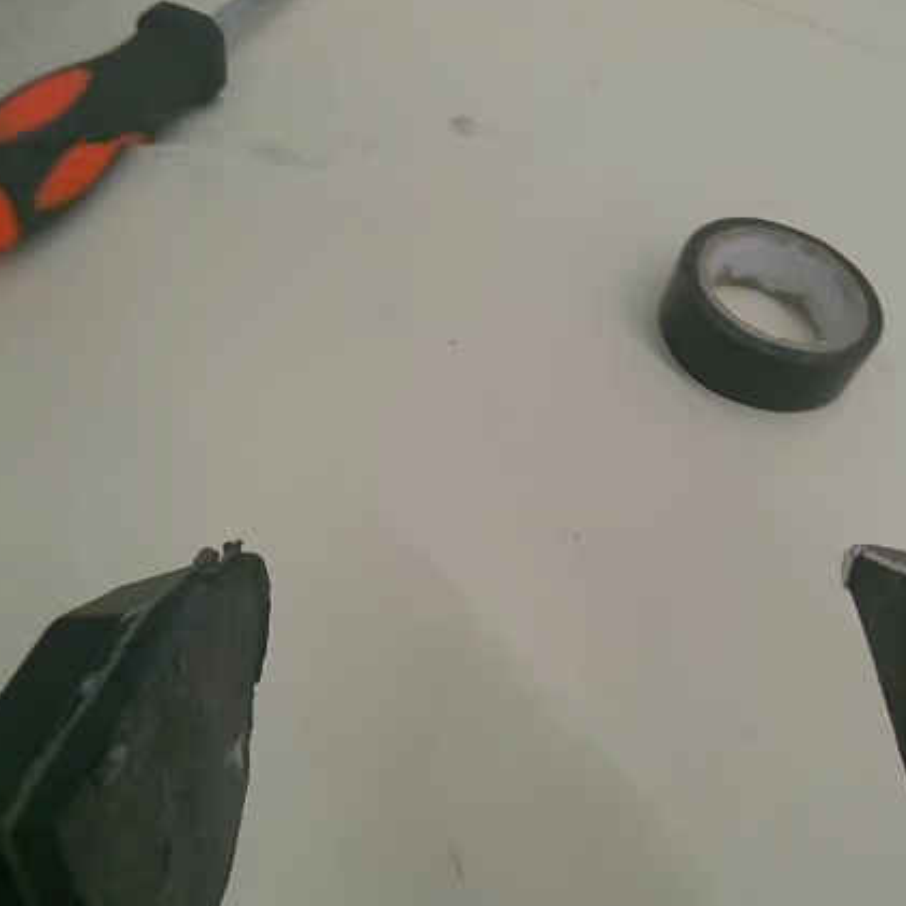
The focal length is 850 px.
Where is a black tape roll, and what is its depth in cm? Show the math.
Position in the image: (765, 371)
Edge pixels: (676, 271), (861, 363)
Size in pixels = √((861 − 676)² + (363 − 271)²) = 207 px
Physical size ≈ 4.8 cm
Depth = focal length × physical size / size in pixels = 850 × 4.8 / 207 = 19.7 cm
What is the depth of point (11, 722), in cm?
5.9
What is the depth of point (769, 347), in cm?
19.1
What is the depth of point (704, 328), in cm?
19.5
